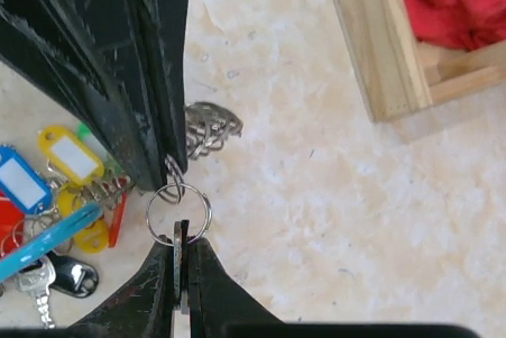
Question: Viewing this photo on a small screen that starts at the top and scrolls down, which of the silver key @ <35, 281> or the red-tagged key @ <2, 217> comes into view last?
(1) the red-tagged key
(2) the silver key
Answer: (2)

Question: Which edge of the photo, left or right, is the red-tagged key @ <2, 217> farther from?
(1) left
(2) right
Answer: (2)

